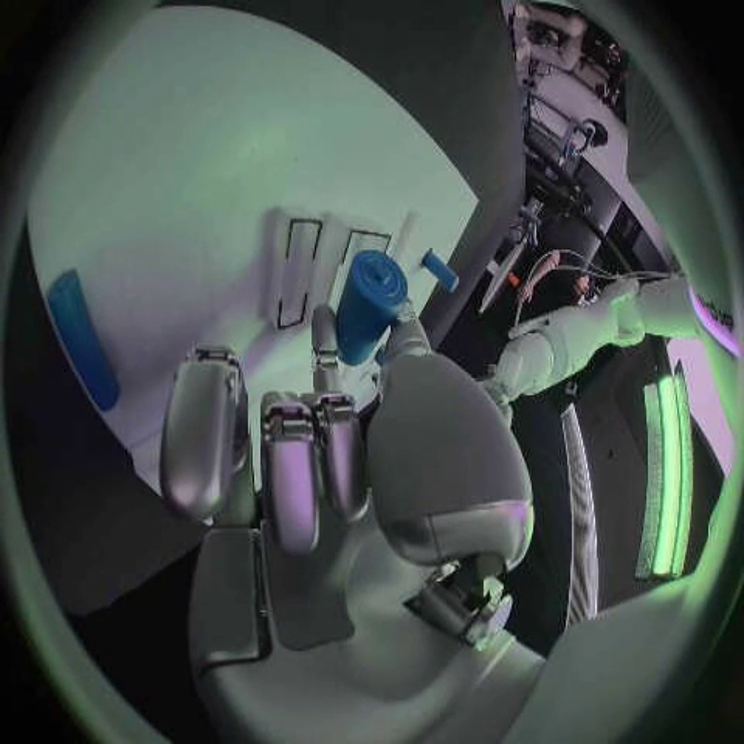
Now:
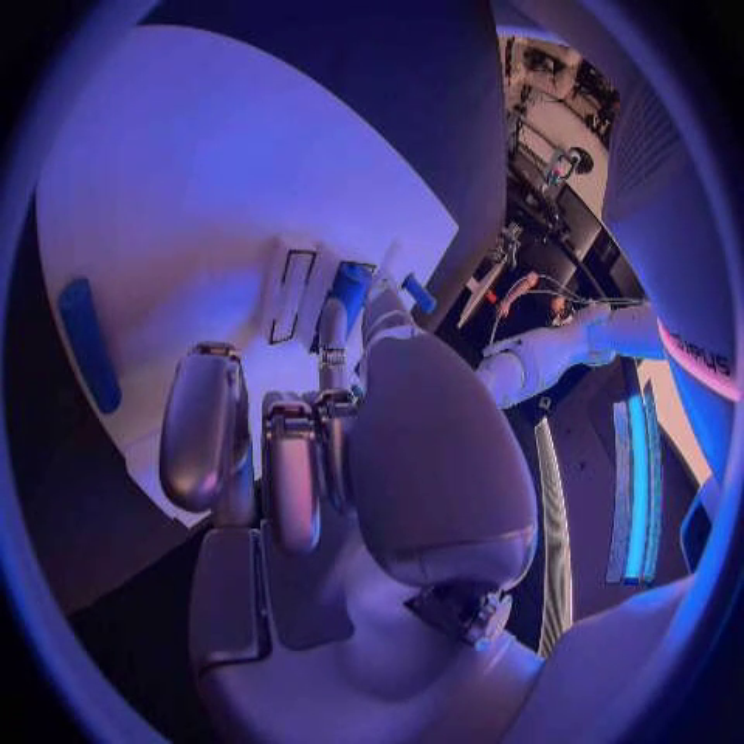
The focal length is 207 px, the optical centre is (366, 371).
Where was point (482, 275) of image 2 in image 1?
[503, 257]
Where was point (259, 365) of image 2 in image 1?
[267, 354]
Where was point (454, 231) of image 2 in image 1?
[474, 204]
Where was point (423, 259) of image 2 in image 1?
[443, 233]
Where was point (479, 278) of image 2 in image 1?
[500, 260]
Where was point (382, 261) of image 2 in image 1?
[398, 233]
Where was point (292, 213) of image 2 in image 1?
[293, 181]
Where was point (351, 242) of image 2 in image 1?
[362, 213]
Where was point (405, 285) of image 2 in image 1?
[424, 263]
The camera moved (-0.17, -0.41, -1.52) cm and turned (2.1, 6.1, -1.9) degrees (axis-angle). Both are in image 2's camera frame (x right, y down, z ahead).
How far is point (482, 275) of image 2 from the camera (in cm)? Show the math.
Match in image 1: (503, 257)
Lens distortion: too large to triangulate
Depth by eye ≈ 144.9 cm
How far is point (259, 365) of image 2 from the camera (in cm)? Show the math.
Match in image 1: (267, 354)
Lens distortion: too large to triangulate
Depth by eye ≈ 15.0 cm
